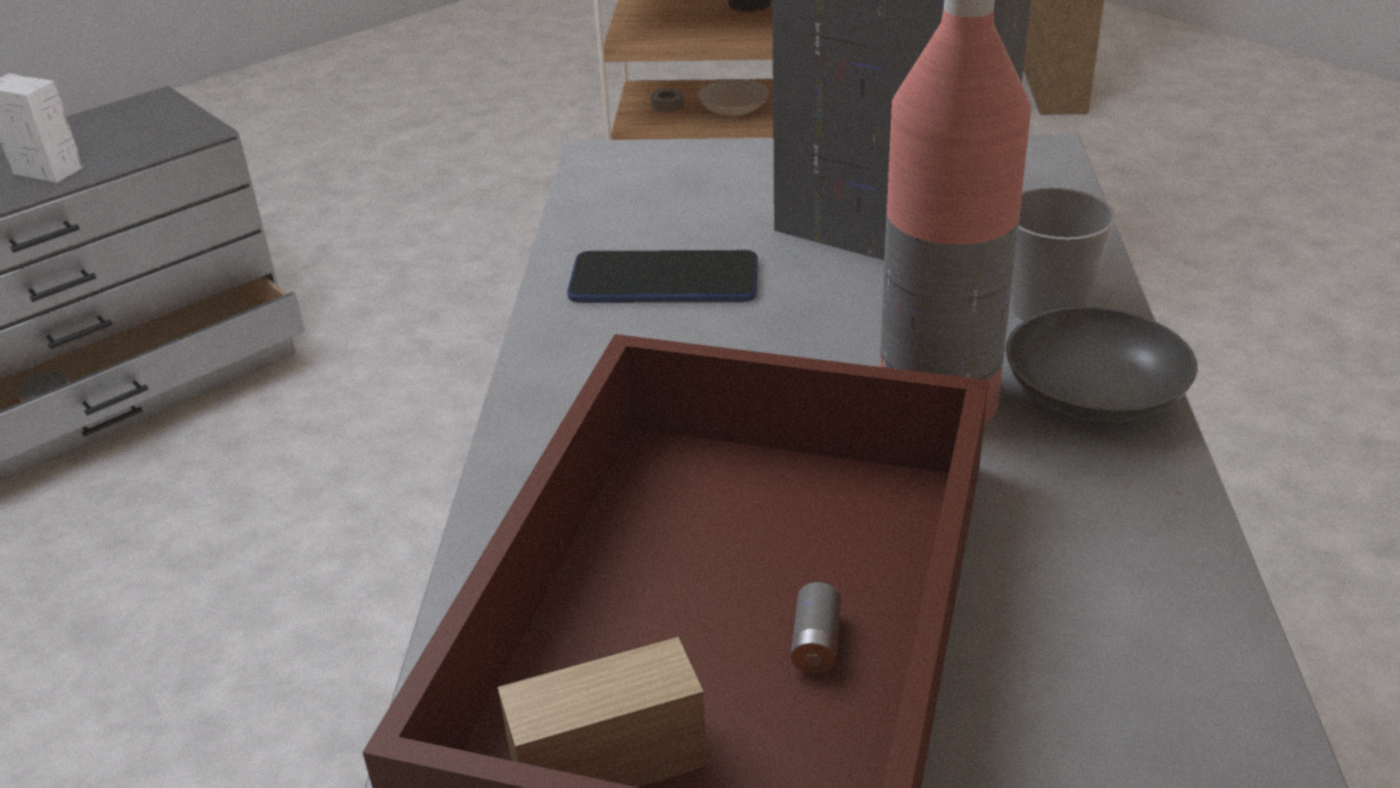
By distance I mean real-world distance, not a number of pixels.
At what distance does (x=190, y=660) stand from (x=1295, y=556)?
5.489 ft

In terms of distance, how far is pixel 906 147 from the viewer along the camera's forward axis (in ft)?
2.797

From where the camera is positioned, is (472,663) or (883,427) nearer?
(472,663)

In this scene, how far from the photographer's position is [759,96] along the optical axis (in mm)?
2339

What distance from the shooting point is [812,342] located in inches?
41.86

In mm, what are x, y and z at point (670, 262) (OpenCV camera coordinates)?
(-25, -113, 1158)

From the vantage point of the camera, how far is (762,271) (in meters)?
1.156

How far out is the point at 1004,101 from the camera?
0.828m

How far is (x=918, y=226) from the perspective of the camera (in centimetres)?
87.4

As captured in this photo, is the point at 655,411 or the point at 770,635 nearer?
the point at 770,635

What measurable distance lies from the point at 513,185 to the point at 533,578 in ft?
8.143

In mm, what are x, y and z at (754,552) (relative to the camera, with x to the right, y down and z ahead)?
(35, 102, 863)

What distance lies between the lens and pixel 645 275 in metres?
1.142

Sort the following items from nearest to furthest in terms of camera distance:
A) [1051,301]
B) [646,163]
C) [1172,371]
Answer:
[1172,371] < [1051,301] < [646,163]

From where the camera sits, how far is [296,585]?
2.100 m

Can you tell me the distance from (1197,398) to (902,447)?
1.666 m

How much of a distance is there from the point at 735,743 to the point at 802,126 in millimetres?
581
